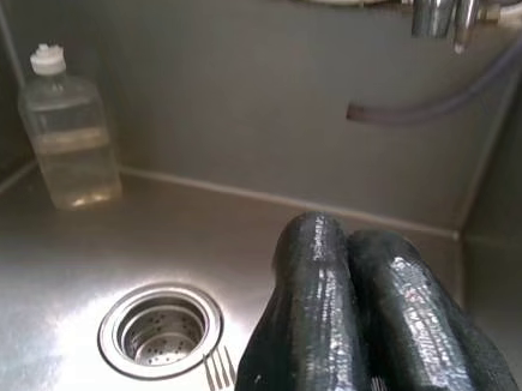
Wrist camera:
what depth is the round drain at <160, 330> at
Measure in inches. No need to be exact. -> 17 inches.
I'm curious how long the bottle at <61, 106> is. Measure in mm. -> 165 millimeters.
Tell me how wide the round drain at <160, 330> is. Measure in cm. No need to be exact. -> 10 centimeters.
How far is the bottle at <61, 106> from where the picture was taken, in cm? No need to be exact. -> 47 centimeters.
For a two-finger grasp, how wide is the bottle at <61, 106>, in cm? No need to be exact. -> 8 centimeters.
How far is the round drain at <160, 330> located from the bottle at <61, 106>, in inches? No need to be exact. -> 9 inches.
